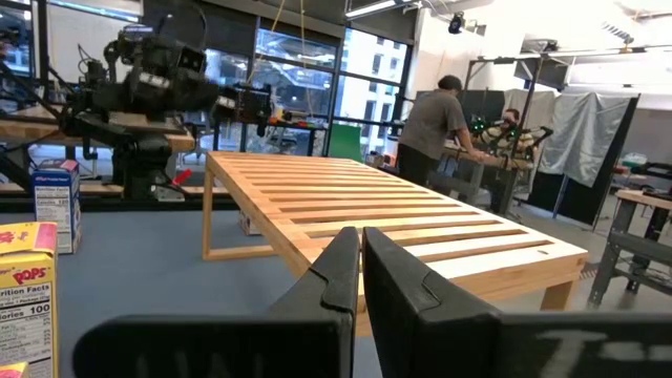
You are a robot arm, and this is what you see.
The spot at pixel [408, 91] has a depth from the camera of 450.8 cm.
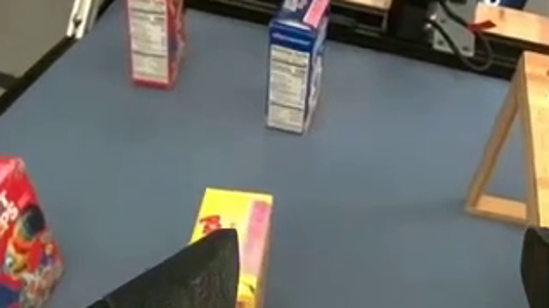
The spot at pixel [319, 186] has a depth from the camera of 53.4 cm.
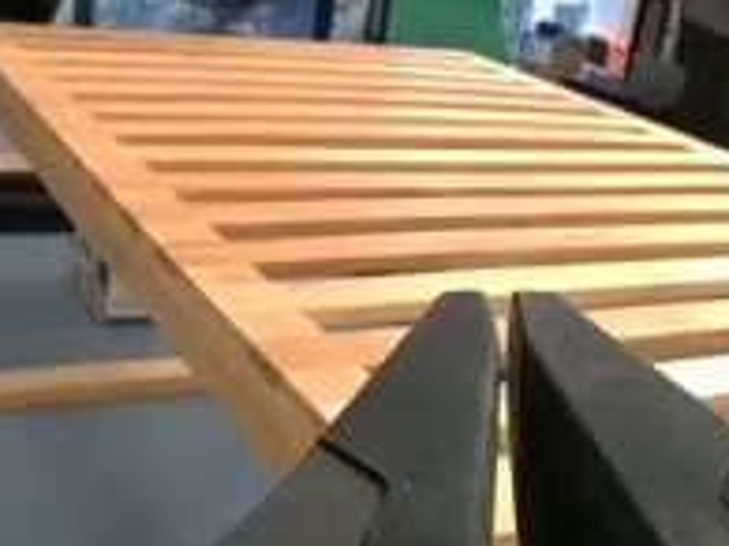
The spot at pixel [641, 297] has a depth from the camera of 28.7 cm.
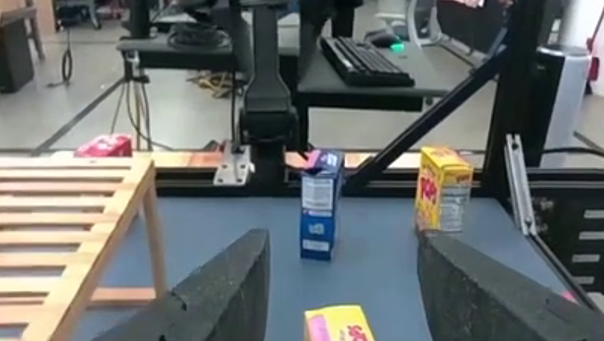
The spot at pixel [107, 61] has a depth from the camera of 478.5 cm.
